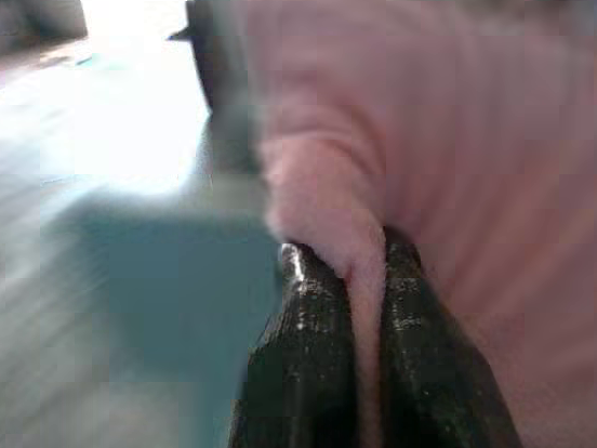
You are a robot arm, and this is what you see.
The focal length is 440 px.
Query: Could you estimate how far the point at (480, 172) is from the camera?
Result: 105 mm
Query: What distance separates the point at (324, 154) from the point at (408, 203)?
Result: 24 mm
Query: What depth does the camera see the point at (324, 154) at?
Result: 90 mm
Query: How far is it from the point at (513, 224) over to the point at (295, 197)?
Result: 55 mm
